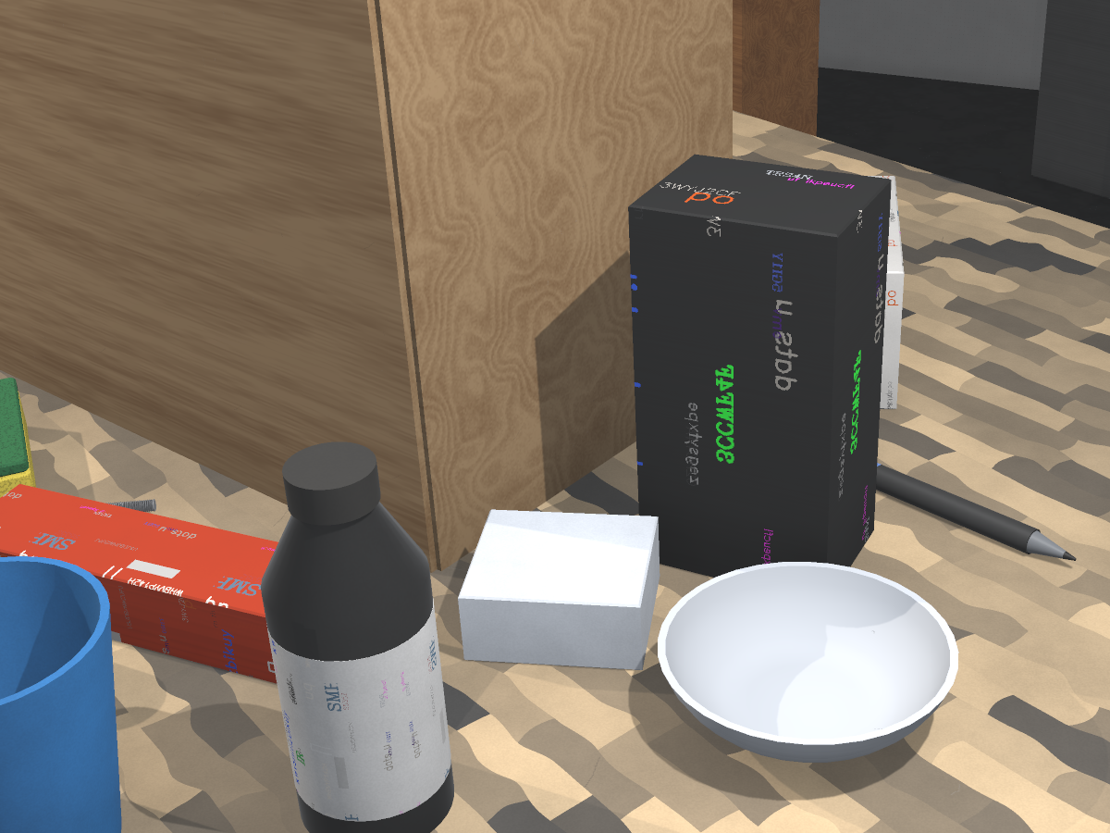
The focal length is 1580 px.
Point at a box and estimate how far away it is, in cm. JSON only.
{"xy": [758, 361], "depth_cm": 61.8}
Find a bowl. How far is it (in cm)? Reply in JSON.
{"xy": [807, 660], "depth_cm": 62.1}
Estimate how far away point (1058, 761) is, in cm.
56.9
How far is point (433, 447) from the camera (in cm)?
66.8
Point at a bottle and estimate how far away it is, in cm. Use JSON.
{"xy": [356, 652], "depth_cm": 50.6}
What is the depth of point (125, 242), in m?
0.75
